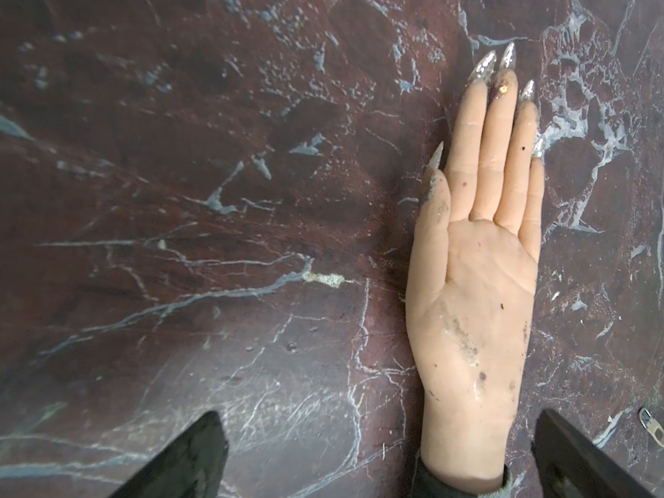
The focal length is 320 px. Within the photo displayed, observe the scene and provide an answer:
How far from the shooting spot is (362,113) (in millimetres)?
149

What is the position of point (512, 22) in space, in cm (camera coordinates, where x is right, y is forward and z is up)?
(11.2, 18.0, 13.1)

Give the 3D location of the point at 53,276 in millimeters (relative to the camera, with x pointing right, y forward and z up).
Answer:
(-87, 114, -8)

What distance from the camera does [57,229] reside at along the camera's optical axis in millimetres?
113

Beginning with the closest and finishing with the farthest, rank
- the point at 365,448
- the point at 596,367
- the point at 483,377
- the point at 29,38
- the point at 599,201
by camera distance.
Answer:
1. the point at 29,38
2. the point at 483,377
3. the point at 365,448
4. the point at 599,201
5. the point at 596,367

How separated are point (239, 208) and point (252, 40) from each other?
0.061 meters

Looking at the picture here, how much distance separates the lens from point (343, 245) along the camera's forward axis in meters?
0.152

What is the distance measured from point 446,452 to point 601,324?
227 mm

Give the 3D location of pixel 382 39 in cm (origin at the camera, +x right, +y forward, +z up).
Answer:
(2.5, 14.8, 9.4)

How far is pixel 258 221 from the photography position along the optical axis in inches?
5.35

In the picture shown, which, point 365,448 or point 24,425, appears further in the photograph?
point 365,448

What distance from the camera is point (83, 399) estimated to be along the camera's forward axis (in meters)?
0.121

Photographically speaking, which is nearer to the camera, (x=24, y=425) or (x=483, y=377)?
(x=24, y=425)

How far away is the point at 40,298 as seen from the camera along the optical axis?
11.4cm

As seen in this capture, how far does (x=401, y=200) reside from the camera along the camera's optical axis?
0.532 feet

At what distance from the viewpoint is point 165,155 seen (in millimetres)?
122

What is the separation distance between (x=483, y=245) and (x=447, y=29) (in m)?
0.111

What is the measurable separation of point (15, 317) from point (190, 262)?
0.049 m

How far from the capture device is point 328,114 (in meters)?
0.142

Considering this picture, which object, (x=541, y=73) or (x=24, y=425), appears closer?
(x=24, y=425)

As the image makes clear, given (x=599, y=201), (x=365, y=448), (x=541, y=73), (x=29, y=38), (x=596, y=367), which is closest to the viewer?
(x=29, y=38)

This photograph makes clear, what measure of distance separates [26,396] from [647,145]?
454 millimetres

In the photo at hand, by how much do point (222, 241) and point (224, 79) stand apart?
0.188 ft
